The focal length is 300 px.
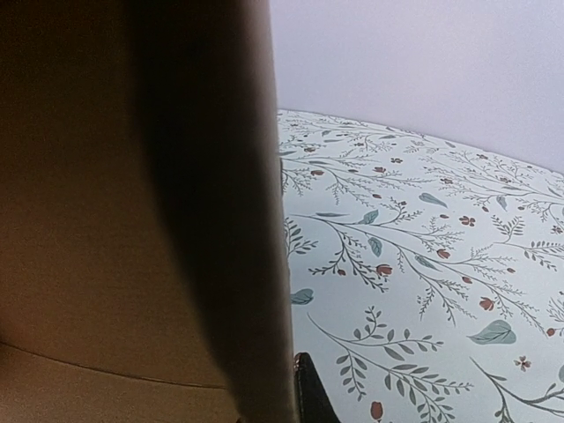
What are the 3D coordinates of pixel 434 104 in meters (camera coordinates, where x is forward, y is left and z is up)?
(0.421, -0.242, 0.169)

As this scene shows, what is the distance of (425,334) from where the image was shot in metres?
0.15

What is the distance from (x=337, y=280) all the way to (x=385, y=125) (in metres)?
0.39

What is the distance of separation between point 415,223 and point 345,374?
0.502 feet

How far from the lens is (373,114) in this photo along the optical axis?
1.646ft

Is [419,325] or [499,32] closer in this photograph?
[419,325]

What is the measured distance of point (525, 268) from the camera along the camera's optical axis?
18.0cm

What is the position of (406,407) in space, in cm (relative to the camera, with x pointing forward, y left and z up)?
(11.5, -6.0, -9.6)

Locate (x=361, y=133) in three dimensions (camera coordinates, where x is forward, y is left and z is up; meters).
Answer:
(0.457, -0.125, 0.121)

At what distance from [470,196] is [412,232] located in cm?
10.3

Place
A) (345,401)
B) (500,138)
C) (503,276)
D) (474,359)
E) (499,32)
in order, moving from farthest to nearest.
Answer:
(500,138), (499,32), (503,276), (474,359), (345,401)

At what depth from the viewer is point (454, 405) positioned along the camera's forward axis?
0.11 m

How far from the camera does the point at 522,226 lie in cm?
22.2

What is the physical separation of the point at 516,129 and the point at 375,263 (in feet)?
1.15

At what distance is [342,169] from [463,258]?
0.587 feet

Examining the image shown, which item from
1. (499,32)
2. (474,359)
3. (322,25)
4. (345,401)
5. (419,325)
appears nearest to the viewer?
(345,401)

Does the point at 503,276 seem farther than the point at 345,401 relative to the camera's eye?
Yes

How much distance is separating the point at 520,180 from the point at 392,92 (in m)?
0.26

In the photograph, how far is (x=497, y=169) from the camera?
12.94 inches

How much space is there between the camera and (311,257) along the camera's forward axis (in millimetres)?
218

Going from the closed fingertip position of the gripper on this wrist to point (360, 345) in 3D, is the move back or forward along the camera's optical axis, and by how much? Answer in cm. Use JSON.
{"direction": "forward", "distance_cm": 5.8}

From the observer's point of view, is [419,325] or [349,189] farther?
[349,189]

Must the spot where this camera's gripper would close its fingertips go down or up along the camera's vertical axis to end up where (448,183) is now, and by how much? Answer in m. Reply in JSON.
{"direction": "up", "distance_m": 0.082}

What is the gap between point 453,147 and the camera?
396mm

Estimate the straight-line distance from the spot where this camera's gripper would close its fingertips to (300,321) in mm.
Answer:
77

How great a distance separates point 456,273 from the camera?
0.19 m

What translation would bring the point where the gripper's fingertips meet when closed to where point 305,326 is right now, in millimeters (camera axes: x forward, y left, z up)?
(72, -12, -15)
